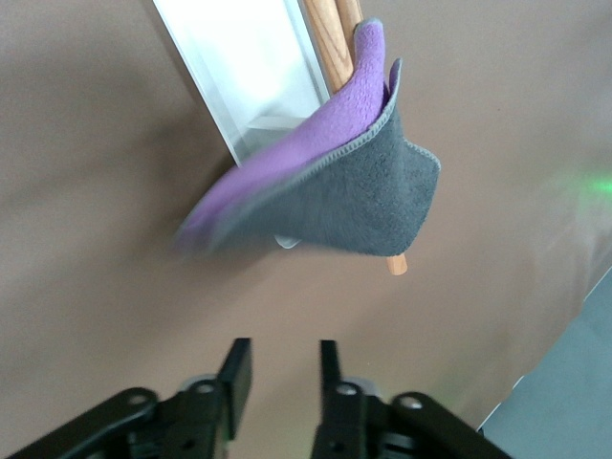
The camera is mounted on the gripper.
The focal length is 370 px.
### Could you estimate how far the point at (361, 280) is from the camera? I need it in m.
~0.447 m

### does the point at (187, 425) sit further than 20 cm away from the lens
No

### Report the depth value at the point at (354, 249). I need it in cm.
~26.9 cm

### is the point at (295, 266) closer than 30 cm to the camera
No

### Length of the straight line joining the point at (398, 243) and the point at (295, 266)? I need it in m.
~0.146 m

